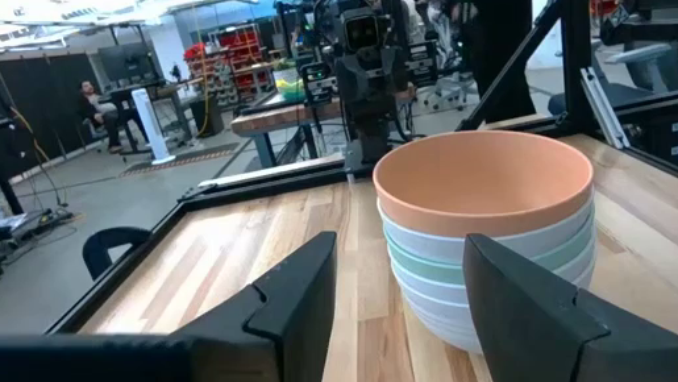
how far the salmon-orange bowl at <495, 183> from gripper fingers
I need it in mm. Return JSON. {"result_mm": 270}
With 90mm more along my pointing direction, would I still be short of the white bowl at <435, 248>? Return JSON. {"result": true}
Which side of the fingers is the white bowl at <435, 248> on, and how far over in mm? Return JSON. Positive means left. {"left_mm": -30}
